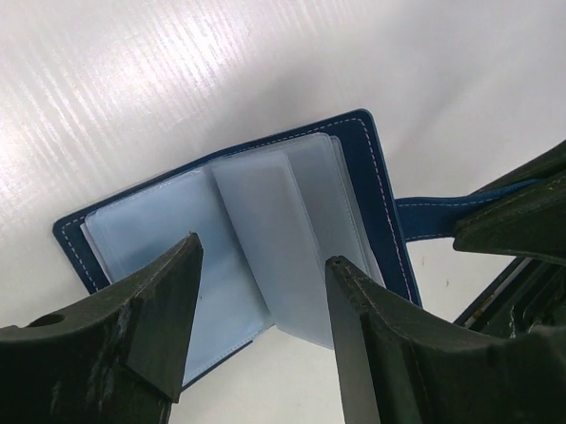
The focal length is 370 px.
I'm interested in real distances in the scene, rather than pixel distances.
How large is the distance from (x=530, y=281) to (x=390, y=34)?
0.266 m

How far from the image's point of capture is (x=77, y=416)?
0.062 meters

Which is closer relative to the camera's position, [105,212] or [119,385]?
[119,385]

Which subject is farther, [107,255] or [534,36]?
[534,36]

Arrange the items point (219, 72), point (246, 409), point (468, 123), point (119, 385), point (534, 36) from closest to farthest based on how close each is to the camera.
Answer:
point (119, 385) → point (219, 72) → point (246, 409) → point (468, 123) → point (534, 36)

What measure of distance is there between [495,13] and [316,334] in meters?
0.272

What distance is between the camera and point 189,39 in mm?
174

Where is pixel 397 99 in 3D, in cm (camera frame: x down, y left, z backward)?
(-7.3, -7.4, -24.1)

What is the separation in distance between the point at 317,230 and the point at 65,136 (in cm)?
11.3

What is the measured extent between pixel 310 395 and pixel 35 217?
0.609 ft

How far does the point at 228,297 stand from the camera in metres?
0.186

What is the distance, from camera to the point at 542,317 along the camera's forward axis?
0.355 m

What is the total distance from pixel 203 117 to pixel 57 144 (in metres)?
0.064

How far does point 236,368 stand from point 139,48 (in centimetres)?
17.0

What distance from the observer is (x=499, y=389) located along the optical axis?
1.58 inches

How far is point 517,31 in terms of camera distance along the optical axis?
0.296 meters

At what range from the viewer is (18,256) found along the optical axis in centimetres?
15.1

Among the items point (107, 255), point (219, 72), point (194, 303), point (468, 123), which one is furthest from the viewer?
point (468, 123)

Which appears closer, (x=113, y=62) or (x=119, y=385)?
(x=119, y=385)

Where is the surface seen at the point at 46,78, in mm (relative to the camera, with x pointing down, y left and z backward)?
(-54, 96, -149)

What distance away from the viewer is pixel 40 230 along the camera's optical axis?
0.154 m

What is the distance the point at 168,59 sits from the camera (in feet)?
0.561

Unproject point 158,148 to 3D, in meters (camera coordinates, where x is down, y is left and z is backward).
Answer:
(-0.029, 0.058, -0.173)
